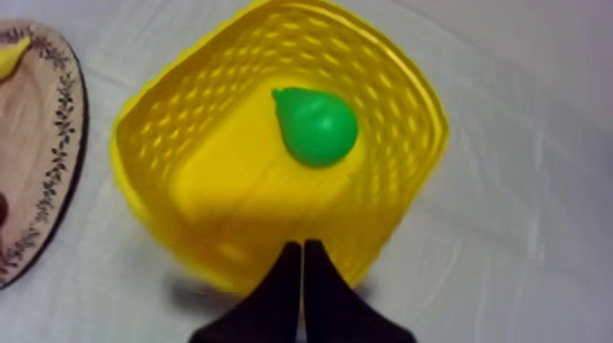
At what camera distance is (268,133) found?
0.318 meters

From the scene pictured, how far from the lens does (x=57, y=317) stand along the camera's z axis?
0.750 ft

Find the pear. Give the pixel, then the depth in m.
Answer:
(317, 127), 0.276 m

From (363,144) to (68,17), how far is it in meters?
0.355

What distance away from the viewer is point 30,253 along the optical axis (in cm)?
22.5

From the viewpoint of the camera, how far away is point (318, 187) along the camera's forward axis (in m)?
0.318

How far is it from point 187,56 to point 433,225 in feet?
0.877

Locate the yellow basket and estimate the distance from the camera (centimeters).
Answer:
[156,174], 25.5 centimeters

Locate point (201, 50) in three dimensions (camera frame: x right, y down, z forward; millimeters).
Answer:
(-77, -81, 217)

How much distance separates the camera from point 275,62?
1.031 ft

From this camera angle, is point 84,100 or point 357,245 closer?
point 357,245

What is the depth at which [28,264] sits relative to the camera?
0.232 meters

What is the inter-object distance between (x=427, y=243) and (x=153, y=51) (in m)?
0.330

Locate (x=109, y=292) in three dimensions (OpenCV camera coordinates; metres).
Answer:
(-0.173, 0.100, 0.249)

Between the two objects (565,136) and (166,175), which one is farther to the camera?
(565,136)

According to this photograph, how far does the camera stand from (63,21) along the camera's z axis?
0.966 feet

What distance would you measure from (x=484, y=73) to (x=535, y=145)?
115mm

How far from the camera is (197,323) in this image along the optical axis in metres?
0.261

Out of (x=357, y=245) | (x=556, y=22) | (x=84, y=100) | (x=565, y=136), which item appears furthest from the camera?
(x=565, y=136)
